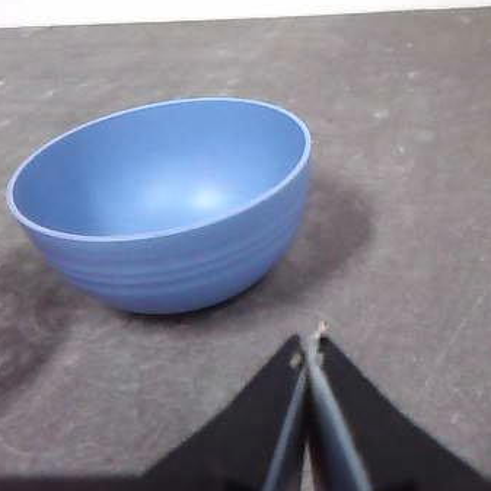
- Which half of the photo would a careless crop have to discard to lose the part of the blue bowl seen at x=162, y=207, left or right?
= left
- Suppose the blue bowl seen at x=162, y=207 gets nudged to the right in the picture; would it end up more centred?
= yes
